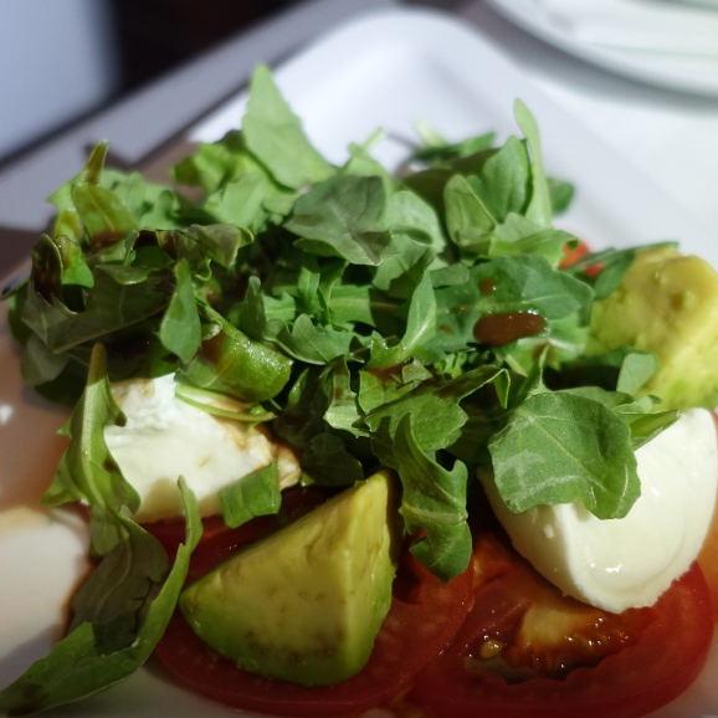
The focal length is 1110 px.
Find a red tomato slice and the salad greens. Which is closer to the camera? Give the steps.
Red tomato slice: at (349, 697), depth ≈ 23.0 cm
Salad greens: at (318, 350), depth ≈ 25.4 cm
Depths: 23.0 < 25.4
Closer: red tomato slice
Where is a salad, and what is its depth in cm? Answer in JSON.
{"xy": [380, 434], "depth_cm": 24.3}
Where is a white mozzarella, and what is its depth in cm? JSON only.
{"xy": [632, 537], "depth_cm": 25.1}
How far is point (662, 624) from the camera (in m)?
0.248
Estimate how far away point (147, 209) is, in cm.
28.4
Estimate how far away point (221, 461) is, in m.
0.259
